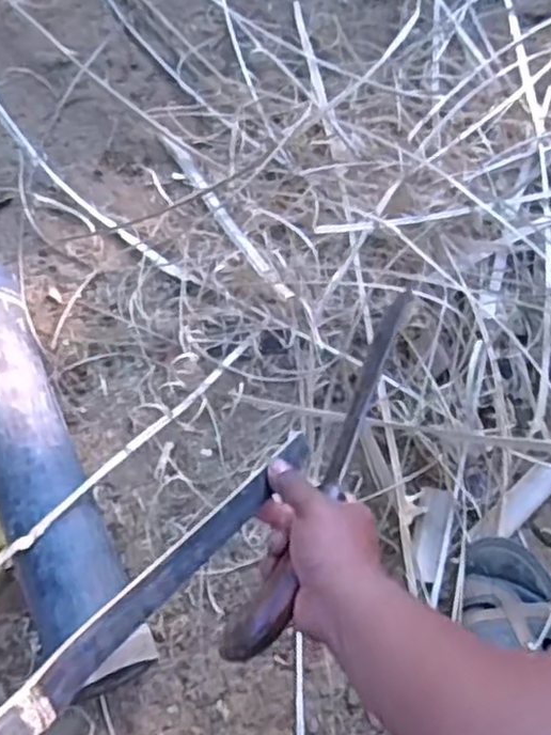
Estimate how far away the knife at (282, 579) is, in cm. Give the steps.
Edge pixels: (413, 295), (228, 661)
Actual span across the view ≈ 34.6 cm
Span in the image = √((413 − 228)² + (661 − 295)²) = 410 px
Focal length ≈ 760 px
Distance = focal length × actual span / span in the image = 760 × 34.6 / 410 = 64.1 cm
